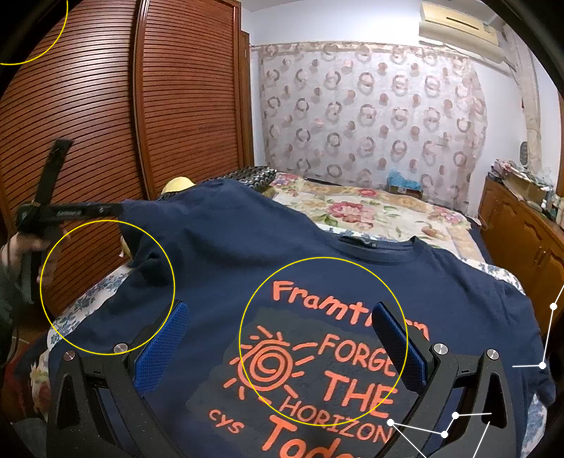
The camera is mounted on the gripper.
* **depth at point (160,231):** 33 centimetres
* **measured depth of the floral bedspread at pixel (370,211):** 105 centimetres
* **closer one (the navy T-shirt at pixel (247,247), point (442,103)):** the navy T-shirt at pixel (247,247)
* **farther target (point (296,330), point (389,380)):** point (296,330)
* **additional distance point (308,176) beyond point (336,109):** 47 centimetres
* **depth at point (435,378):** 5 centimetres
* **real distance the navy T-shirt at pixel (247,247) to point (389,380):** 27 centimetres
